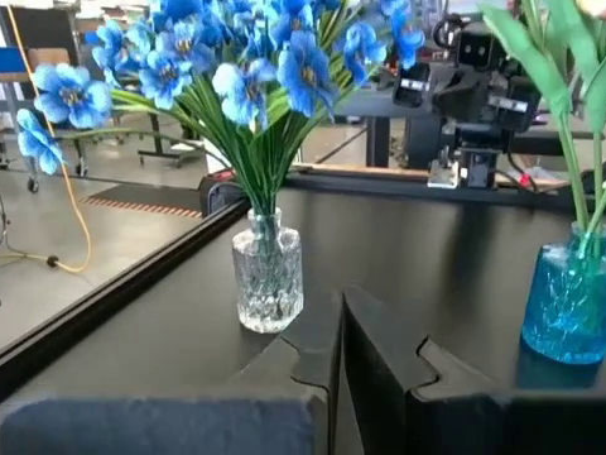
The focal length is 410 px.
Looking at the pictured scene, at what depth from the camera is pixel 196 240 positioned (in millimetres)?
557

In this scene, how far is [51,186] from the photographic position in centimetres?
366.7

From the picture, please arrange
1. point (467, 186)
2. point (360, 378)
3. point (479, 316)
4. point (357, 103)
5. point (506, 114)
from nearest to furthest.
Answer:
point (360, 378)
point (479, 316)
point (506, 114)
point (467, 186)
point (357, 103)

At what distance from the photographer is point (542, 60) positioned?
26.9 cm

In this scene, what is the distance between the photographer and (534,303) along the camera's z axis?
0.332 m

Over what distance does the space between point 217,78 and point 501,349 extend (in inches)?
12.48

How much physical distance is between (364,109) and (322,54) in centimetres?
90.2

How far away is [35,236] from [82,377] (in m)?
2.866

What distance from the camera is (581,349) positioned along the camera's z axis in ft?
1.054

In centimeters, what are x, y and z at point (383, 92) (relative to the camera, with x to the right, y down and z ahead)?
(20.1, -33.7, 102.7)

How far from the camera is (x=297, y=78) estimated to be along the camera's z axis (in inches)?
7.60

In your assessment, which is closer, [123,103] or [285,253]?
[123,103]

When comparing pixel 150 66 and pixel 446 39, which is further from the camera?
pixel 446 39

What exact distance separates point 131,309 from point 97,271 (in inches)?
81.16

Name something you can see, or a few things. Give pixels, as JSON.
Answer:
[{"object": "clear glass vase", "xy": [267, 276]}]

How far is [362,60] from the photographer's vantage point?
0.734ft

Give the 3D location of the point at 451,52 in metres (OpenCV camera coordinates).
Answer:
(0.197, -0.232, 0.542)

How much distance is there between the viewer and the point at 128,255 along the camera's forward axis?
241.2cm
